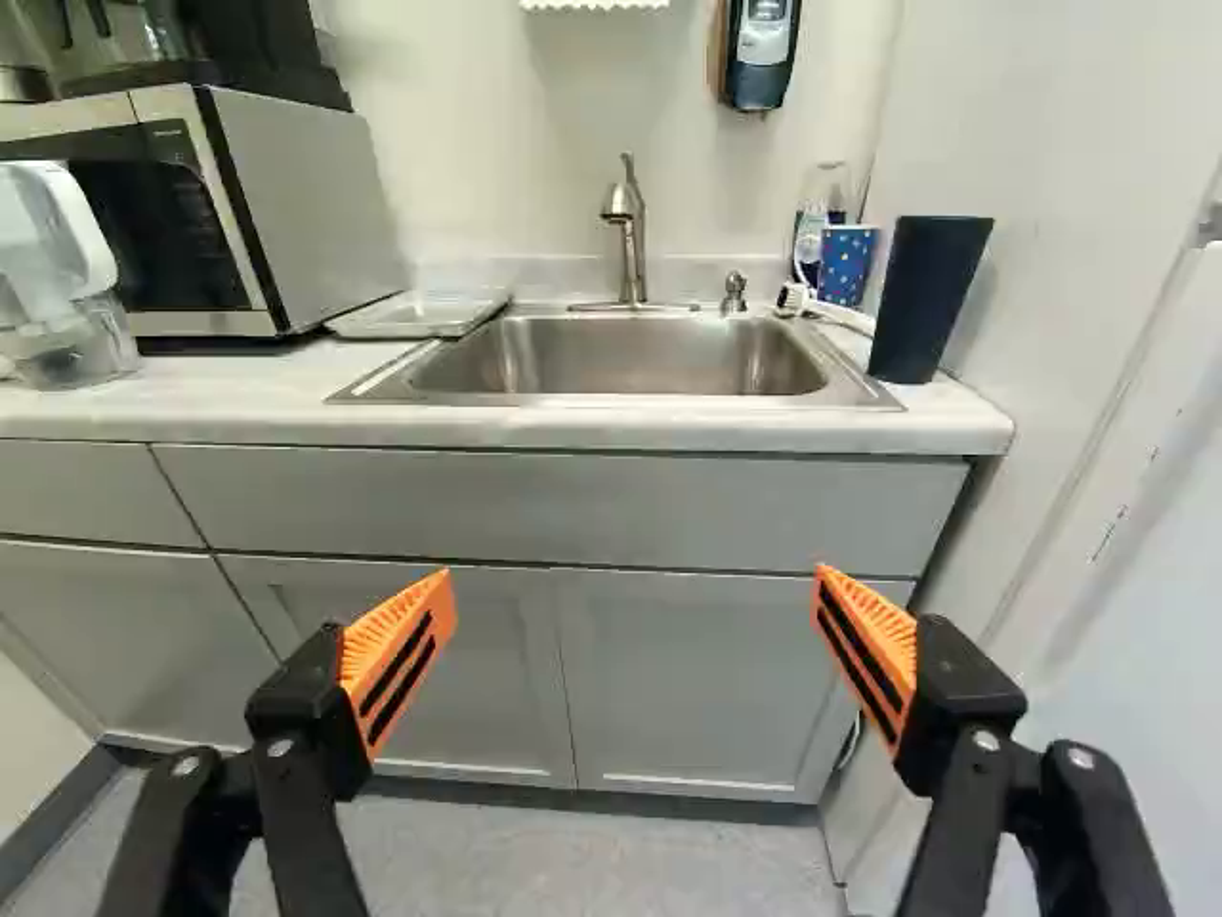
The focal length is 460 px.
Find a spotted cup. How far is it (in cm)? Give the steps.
Location: (844, 262)
Edge pixels: (822, 260), (869, 269)
Span in pixels = sqrt((869 - 822)^2 + (269 - 260)^2) = 48 px
True span: about 8.0 cm
Depth = focal length * true span / span in pixels = 460 * 8.0 / 48 = 76.7 cm
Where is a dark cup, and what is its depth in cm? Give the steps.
Location: (930, 287)
Edge pixels: (907, 382), (946, 217)
Span in pixels = sqrt((946 - 907)^2 + (382 - 217)^2) = 170 px
True span: about 16.7 cm
Depth = focal length * true span / span in pixels = 460 * 16.7 / 170 = 45.2 cm
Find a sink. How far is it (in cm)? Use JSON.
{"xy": [629, 356], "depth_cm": 88.5}
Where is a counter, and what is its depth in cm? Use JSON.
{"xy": [230, 402], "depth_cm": 51.9}
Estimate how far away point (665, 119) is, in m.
0.822
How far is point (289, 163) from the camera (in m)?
0.632
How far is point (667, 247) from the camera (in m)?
0.933
